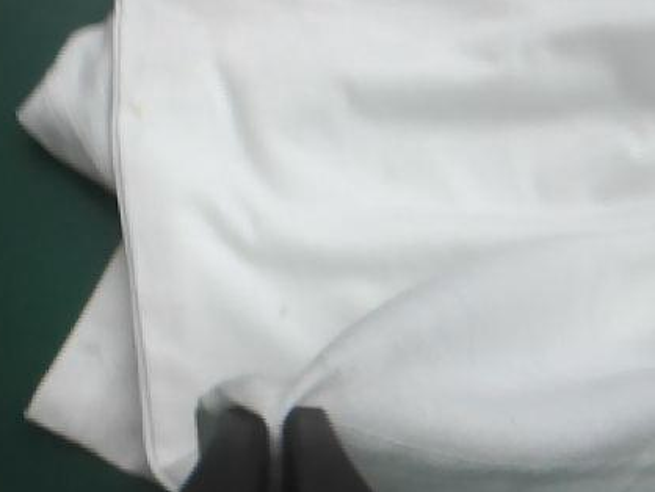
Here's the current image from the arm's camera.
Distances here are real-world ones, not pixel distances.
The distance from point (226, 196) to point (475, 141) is 3.8 in.
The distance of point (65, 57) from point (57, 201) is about 2.2 in.
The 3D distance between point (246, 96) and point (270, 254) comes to 2.5 in.
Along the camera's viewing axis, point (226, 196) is 10.8 in out.
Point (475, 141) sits 11.7 in from the camera.
